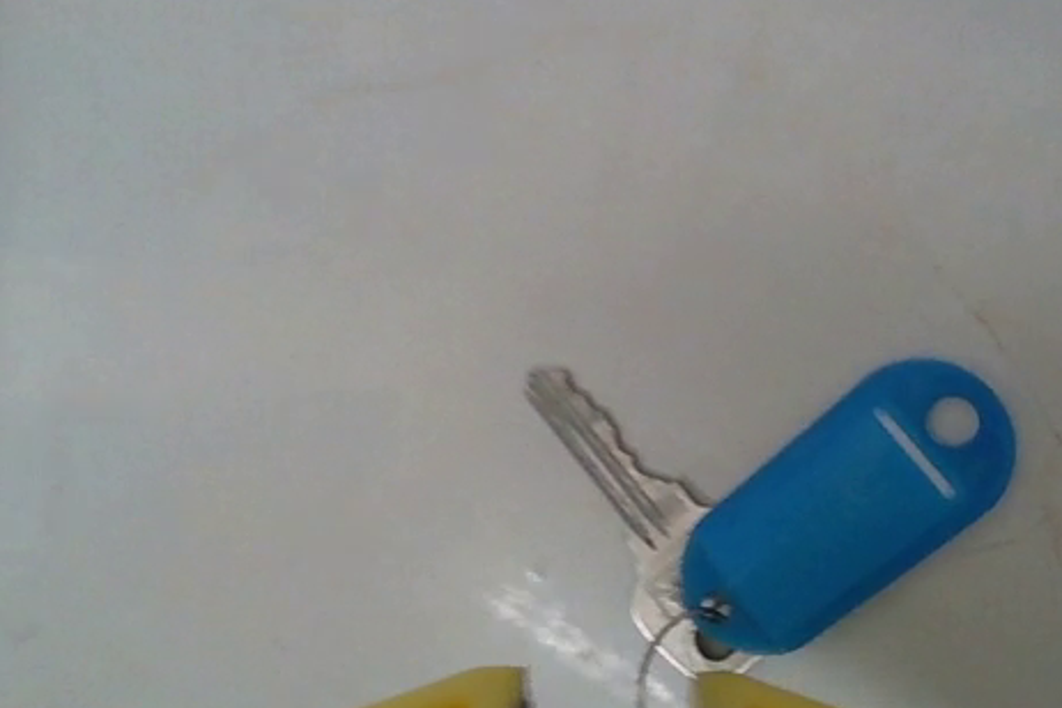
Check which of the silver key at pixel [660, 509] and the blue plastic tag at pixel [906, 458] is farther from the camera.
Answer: the silver key
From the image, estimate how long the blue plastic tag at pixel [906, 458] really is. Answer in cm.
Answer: 4.4 cm
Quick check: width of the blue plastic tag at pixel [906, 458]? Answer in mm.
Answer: 21 mm
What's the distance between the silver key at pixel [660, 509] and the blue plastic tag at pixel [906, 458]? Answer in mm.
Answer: 37 mm
